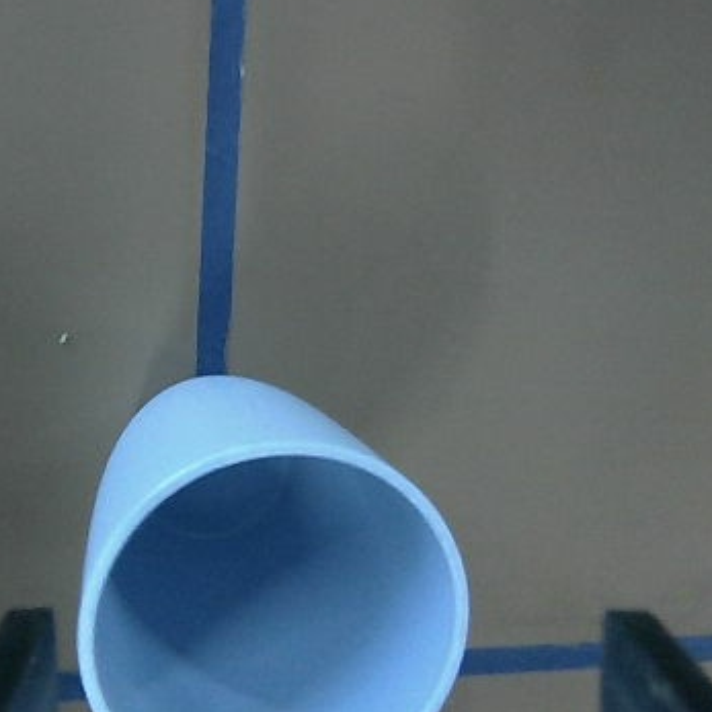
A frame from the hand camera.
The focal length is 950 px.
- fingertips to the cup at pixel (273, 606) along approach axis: 4 in.
